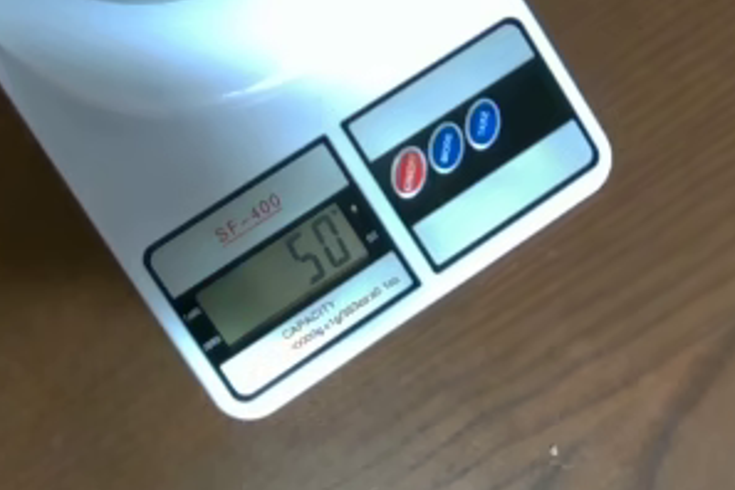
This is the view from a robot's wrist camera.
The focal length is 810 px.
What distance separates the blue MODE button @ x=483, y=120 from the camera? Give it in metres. About 0.255m.
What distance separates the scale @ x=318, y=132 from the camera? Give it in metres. About 0.248m.
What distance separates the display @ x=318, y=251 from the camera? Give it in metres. About 0.248m.
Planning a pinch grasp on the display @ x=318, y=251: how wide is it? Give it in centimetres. About 1.9cm.
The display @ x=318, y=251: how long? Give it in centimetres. About 5.2cm.
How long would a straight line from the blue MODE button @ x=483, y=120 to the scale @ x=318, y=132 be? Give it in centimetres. About 5.3cm.
